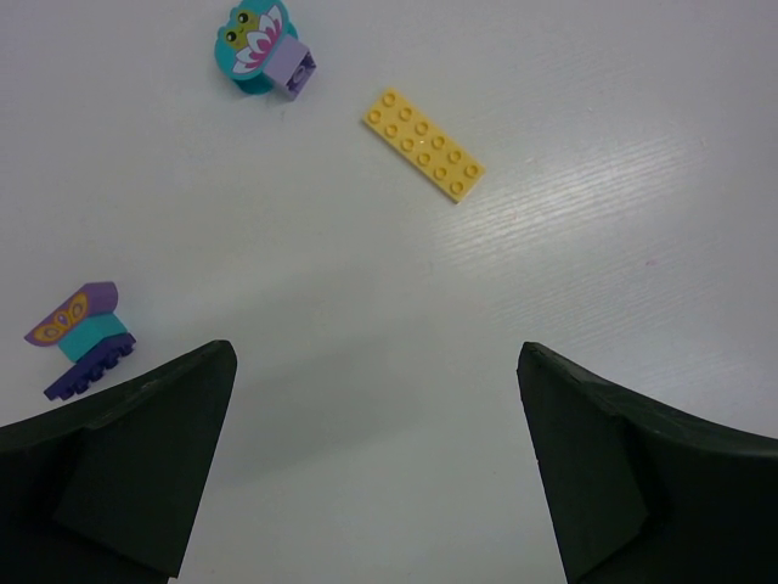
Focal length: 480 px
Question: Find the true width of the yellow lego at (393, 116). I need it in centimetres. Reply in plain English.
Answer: The real width of the yellow lego at (393, 116) is roughly 3.2 centimetres.

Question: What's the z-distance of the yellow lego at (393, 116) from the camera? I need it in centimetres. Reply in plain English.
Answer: The estimated depth of the yellow lego at (393, 116) from the camera is 35.0 centimetres.

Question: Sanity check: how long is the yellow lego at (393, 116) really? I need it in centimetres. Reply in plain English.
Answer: In the real world, the longest dimension of the yellow lego at (393, 116) is about 9.4 centimetres.

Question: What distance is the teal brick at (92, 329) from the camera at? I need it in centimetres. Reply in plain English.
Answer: Relative to the camera, the teal brick at (92, 329) sits at a depth of 34.1 centimetres.

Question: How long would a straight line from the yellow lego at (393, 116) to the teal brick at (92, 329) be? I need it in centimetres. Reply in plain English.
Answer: In the real scene, the yellow lego at (393, 116) and the teal brick at (92, 329) are separated by 26.8 centimetres, point to point.

